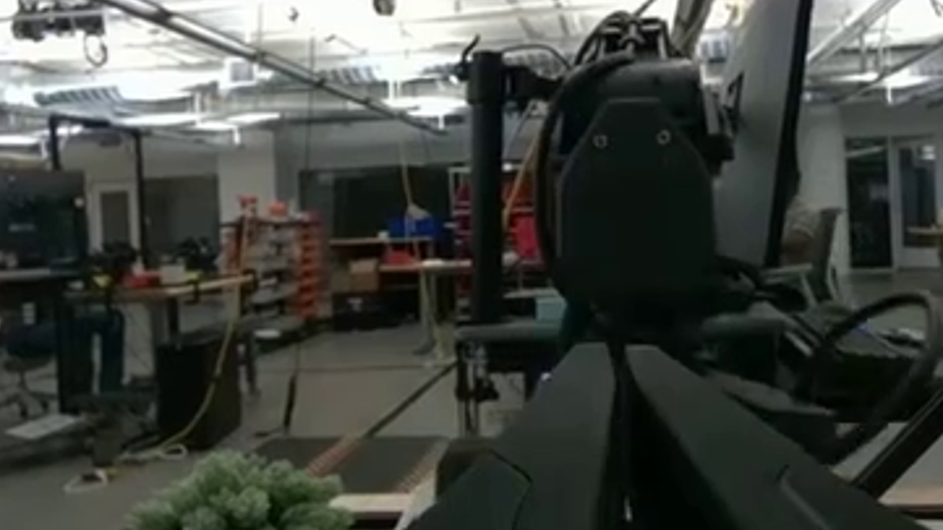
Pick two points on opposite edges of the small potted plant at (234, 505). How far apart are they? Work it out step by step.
Physical size ≈ 11.5 cm
Edge pixels: (139, 505), (330, 505)
Apparent size = 330 − 139 = 191 px
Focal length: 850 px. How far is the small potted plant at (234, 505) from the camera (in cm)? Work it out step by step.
Distance = focal length × physical size / apparent size = 850 × 11.5 / 191 = 51.2 cm
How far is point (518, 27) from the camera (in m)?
5.095
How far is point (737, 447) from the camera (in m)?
0.075
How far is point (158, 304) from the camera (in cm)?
408.7
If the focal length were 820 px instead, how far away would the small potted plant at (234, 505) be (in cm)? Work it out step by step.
Distance = focal length × physical size / apparent size = 820 × 11.5 / 191 = 49.4 cm
